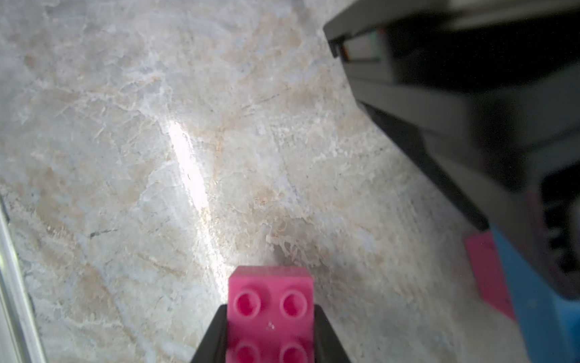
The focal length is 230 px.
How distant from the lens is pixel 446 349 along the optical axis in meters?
0.122

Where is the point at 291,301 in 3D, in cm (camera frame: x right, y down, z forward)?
(0.0, 4.2, 8.5)

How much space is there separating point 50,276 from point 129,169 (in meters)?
0.085

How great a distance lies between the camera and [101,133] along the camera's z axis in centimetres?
13.4

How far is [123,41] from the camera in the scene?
0.134m

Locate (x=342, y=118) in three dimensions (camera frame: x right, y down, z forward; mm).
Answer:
(28, -32, 126)

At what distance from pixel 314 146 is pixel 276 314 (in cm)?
8.0

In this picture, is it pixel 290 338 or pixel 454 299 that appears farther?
pixel 454 299

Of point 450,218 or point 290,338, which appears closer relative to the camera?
point 290,338

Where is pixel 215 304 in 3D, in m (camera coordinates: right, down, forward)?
(-0.044, 0.067, 0.128)

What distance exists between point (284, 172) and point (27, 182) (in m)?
0.167

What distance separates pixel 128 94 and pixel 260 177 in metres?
0.094

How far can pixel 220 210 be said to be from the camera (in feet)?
0.424

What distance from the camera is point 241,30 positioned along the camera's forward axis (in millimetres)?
130

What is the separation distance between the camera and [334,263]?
0.125m

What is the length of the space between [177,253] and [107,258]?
0.046 metres

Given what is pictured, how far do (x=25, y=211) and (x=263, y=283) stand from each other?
0.171 metres

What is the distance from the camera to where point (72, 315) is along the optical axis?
0.133 meters

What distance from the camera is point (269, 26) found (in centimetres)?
12.9

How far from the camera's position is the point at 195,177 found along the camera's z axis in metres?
0.130
